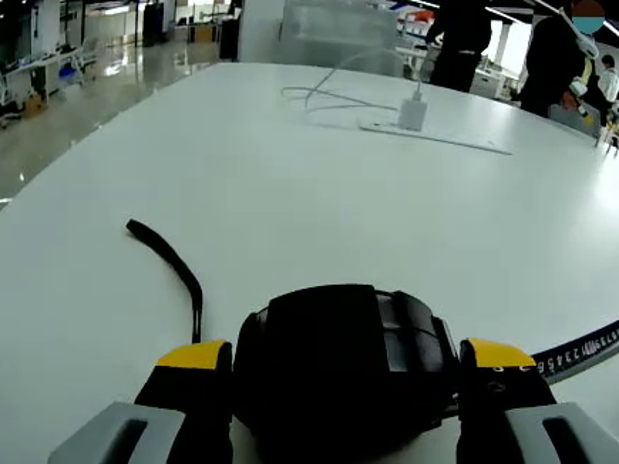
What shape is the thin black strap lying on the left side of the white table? It is a long, narrow strip that curves and bends downward.
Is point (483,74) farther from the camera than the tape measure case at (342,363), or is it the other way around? Point (483,74)
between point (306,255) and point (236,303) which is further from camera Point (306,255)
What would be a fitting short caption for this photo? Gripper holding a black tape measure over a white table
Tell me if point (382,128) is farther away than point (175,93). No
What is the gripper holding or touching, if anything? It is gripping a black tape measure between its two fingers.
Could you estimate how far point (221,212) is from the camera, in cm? 25.9 centimetres
